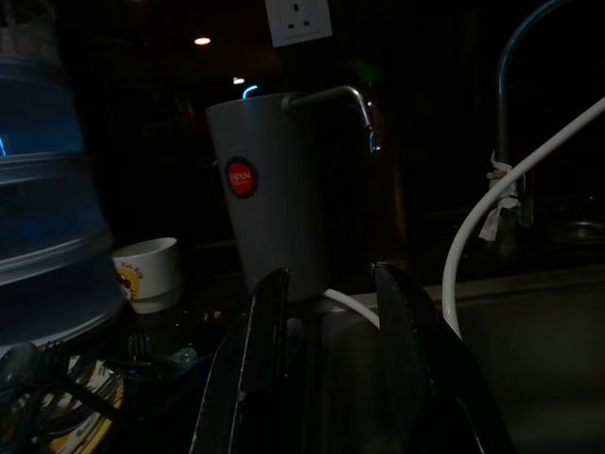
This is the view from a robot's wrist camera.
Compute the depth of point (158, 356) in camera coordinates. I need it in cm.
It's about 34.9 centimetres away.
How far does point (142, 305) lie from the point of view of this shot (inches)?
19.2 inches, roughly.
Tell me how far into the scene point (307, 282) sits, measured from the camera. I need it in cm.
46.1 centimetres.
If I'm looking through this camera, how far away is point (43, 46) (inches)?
About 18.0 inches.
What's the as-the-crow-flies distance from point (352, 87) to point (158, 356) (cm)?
Just about 29.8 centimetres.
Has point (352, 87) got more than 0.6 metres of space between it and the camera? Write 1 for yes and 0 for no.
0
